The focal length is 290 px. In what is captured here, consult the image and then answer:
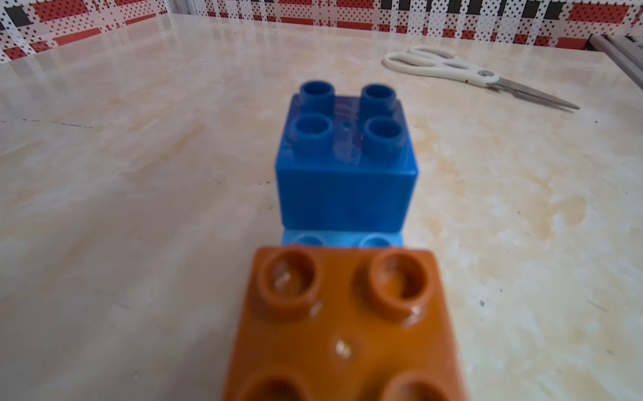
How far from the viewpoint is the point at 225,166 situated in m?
0.206

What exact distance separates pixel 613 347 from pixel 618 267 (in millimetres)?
44

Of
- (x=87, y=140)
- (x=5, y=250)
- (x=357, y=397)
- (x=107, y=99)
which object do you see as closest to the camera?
(x=357, y=397)

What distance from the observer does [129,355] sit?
121mm

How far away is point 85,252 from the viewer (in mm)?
158

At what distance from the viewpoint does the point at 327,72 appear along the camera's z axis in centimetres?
32.2

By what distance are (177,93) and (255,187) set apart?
0.174m

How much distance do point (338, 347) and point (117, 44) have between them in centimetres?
52.5

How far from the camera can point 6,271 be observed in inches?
6.02

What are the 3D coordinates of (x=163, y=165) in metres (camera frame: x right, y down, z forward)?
(-0.110, -0.024, 0.210)

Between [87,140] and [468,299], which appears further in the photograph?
[87,140]

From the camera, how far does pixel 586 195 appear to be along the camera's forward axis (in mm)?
170

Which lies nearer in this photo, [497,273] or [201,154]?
[497,273]

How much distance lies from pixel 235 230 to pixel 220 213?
18 millimetres

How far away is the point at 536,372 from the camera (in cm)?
10.7

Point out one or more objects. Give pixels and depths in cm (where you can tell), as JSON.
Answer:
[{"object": "orange brick", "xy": [344, 349], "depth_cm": 4.1}, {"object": "light blue brick", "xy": [341, 239]}, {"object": "dark blue square", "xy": [346, 165], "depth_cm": 6.1}]

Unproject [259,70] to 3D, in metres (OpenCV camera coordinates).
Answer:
(-0.070, -0.141, 0.333)

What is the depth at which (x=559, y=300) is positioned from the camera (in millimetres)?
125
